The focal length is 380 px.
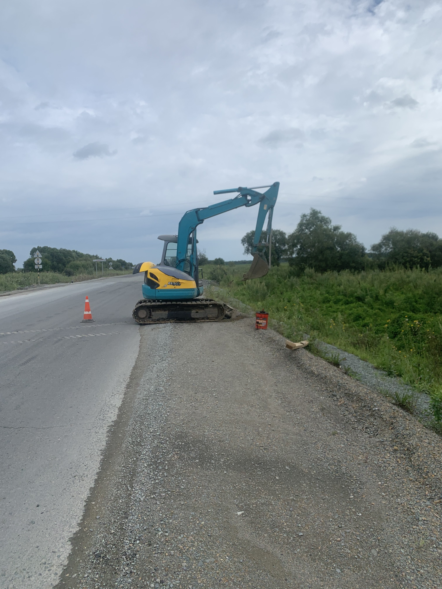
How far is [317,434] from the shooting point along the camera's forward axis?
4473 millimetres

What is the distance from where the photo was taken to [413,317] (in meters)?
12.9

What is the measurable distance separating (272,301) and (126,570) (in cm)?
1649

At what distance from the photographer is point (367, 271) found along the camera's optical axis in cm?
2341

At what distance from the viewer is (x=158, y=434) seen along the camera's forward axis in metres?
4.37

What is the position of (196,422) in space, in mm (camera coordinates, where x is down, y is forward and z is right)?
(1571, 4684, -299)

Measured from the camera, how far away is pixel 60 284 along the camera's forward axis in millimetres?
37156

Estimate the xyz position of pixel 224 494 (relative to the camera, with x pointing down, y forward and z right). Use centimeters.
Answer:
(173, 332, 3)

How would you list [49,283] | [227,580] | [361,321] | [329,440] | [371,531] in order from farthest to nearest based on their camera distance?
[49,283] > [361,321] > [329,440] > [371,531] > [227,580]

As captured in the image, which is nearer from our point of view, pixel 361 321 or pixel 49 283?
pixel 361 321

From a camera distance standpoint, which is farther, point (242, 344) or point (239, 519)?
point (242, 344)

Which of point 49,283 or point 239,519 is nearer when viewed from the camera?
point 239,519

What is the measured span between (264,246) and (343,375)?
6.25 meters

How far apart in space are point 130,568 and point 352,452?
2.51m

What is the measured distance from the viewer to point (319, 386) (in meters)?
6.02

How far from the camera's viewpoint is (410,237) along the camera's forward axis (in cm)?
2830

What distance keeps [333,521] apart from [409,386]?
3795 millimetres

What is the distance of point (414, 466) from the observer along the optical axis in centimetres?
372

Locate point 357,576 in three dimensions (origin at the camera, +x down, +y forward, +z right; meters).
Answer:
(1.85, 2.51, 0.89)

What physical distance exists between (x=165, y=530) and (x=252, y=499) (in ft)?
2.56

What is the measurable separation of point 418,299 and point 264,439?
1234 cm

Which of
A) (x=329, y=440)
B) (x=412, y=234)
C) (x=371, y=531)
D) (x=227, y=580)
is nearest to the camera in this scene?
(x=227, y=580)

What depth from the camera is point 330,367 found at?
6863 mm
